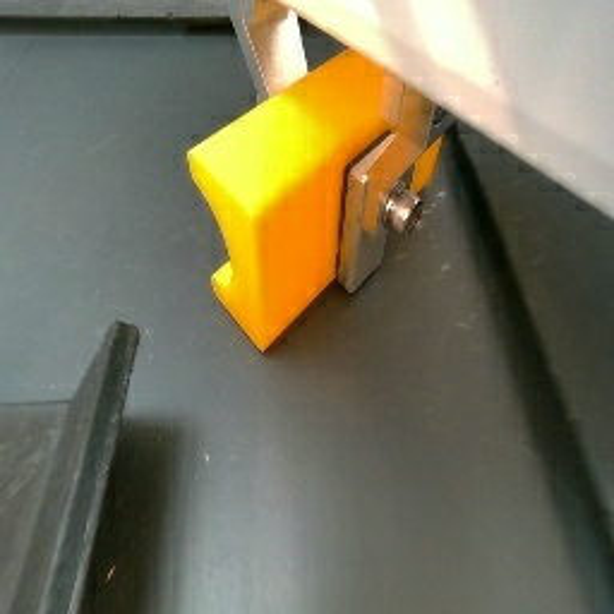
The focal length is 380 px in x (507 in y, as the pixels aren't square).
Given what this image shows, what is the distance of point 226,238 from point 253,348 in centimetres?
3.4

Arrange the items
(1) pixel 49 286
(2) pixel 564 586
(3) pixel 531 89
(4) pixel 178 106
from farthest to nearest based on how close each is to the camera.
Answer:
(4) pixel 178 106 → (1) pixel 49 286 → (2) pixel 564 586 → (3) pixel 531 89

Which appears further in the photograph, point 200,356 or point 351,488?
point 200,356

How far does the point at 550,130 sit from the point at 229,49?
221 millimetres

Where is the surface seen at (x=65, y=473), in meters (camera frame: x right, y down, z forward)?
(-0.052, 0.027, 0.082)

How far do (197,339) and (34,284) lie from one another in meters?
0.07

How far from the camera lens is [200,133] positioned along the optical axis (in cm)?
19.3

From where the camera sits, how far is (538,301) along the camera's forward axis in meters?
0.12

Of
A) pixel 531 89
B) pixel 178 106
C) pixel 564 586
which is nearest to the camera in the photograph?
pixel 531 89

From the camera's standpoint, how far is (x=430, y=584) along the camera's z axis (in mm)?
97

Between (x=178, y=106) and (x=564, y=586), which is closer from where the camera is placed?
(x=564, y=586)

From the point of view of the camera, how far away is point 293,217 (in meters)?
0.10

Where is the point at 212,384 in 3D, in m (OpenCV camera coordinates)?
(-0.029, 0.019, 0.125)

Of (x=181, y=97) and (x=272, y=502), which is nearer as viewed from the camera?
(x=272, y=502)

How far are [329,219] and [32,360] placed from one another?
0.11 meters

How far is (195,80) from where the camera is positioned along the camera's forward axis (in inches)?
8.62

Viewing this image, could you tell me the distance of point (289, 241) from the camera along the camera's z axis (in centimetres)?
10.9

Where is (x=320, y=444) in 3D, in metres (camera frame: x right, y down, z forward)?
(0.006, 0.031, 0.115)

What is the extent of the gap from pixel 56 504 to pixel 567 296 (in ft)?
0.48

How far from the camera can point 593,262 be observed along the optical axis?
116mm

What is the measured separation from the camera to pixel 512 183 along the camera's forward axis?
146mm

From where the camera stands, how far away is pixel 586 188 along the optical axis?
0.198 feet

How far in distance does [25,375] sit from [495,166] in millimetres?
187
